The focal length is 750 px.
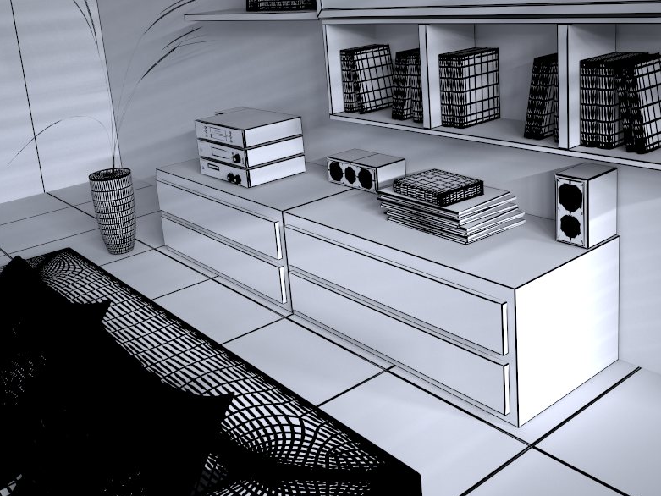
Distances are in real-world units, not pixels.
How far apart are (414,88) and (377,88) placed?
33cm

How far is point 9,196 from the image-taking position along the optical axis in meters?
5.16

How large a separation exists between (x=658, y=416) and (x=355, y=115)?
4.88 feet

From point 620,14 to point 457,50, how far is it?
0.71 meters

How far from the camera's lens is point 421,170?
3120 millimetres

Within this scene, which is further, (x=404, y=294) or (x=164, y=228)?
(x=164, y=228)

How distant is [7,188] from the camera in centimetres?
514

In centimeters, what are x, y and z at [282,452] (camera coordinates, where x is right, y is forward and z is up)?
(-9, 140, -36)

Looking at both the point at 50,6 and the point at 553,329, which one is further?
the point at 50,6

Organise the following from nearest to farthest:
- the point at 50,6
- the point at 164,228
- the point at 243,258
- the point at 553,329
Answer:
the point at 553,329 < the point at 243,258 < the point at 164,228 < the point at 50,6

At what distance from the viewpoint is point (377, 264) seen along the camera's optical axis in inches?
102

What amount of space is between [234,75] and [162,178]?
715mm

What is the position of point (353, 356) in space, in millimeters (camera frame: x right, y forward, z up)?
(82, 2810, -392)

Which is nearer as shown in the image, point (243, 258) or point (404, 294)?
point (404, 294)

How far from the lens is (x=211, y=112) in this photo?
14.3ft

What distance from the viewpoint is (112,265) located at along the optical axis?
12.7 feet

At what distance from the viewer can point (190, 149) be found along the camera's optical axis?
4.69 meters

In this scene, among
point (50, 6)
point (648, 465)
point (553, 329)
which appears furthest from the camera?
point (50, 6)

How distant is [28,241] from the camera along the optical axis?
432 cm

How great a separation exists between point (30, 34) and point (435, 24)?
11.7ft

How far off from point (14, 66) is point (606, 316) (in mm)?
4174

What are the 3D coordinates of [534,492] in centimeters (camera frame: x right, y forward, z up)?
(53, 208, -63)

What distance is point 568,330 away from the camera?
2.41 metres
